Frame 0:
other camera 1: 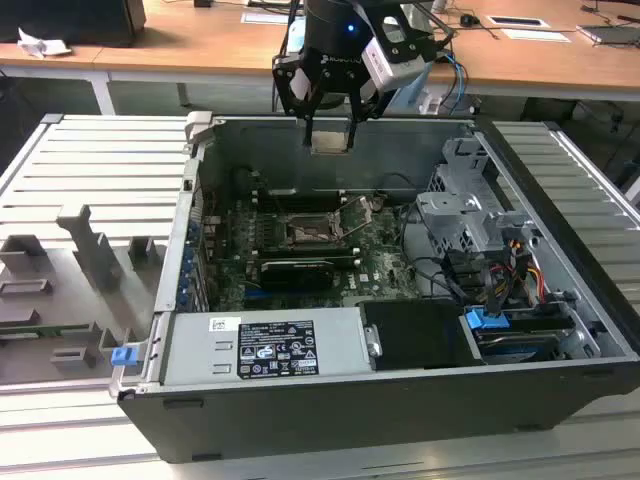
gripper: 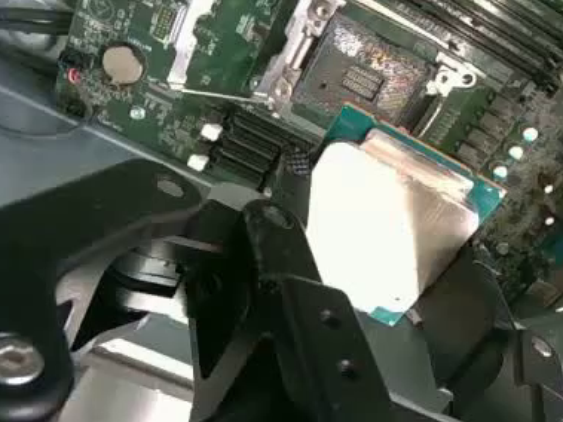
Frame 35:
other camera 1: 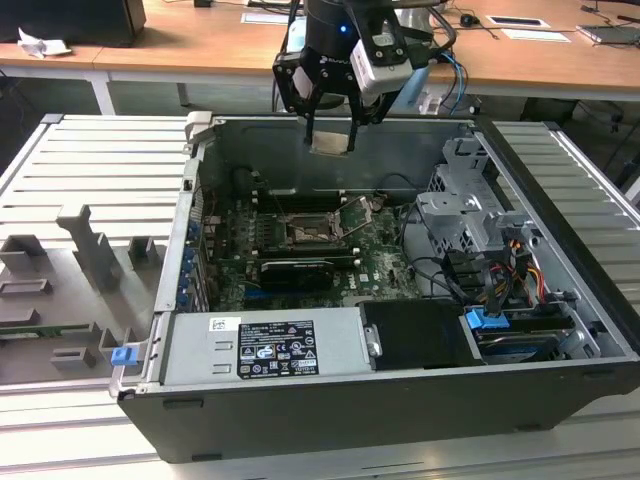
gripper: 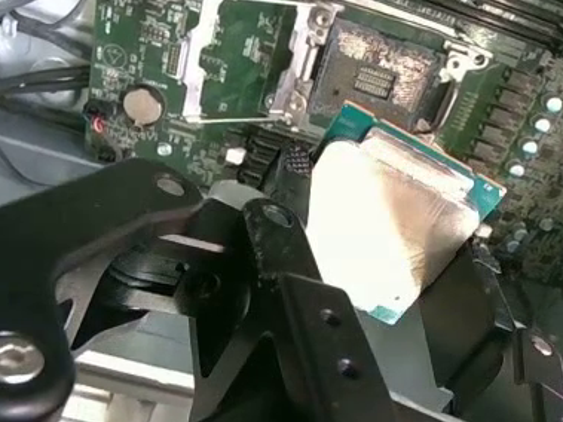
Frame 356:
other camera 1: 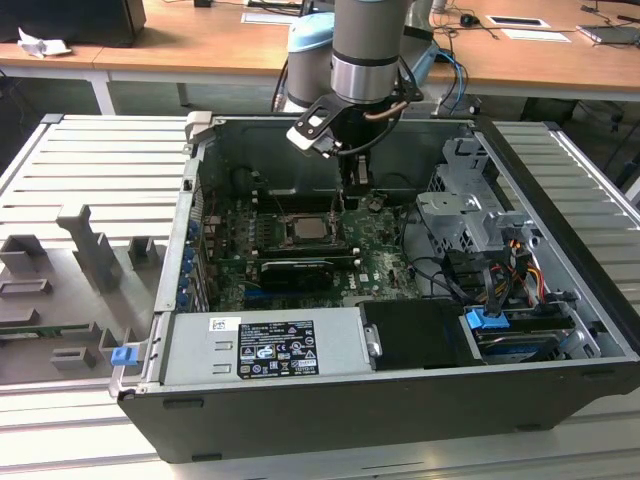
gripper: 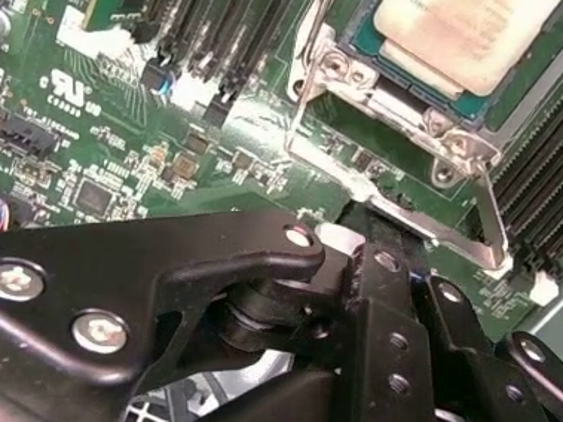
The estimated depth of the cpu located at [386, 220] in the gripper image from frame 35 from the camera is 14.2 cm.
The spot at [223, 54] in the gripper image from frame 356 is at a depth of 18.6 cm.
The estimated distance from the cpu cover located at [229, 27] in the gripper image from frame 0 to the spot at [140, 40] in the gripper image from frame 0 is 4.7 cm.
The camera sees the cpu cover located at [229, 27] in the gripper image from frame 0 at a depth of 30.7 cm.
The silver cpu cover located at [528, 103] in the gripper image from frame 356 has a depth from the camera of 18.2 cm.
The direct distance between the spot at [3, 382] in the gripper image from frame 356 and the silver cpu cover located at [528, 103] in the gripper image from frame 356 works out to 16.7 cm.
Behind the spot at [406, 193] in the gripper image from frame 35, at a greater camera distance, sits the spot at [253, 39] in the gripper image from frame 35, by 17.0 cm.
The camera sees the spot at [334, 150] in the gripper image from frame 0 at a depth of 13.7 cm.
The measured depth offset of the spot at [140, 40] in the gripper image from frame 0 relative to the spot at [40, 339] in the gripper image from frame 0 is 24.9 cm.
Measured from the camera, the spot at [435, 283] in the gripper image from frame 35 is 14.9 cm away.
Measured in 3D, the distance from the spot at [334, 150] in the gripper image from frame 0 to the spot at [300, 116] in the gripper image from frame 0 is 19.1 cm.
